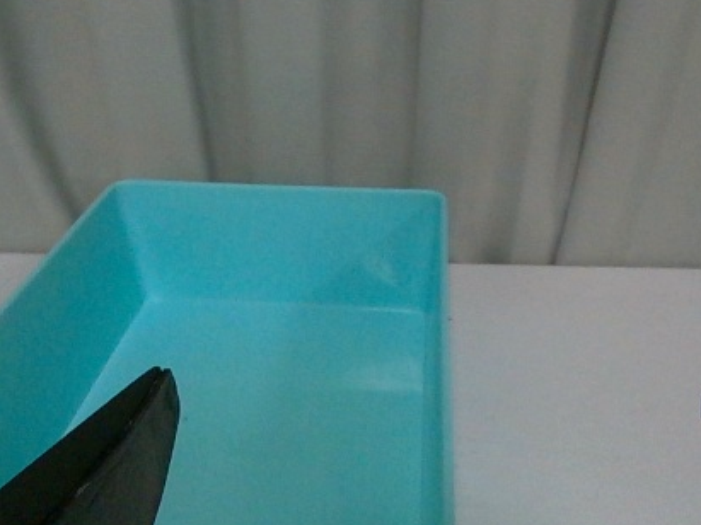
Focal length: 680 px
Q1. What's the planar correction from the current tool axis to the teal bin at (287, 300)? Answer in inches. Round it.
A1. left: 3, down: 9

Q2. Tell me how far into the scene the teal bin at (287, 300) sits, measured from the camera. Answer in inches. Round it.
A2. 21

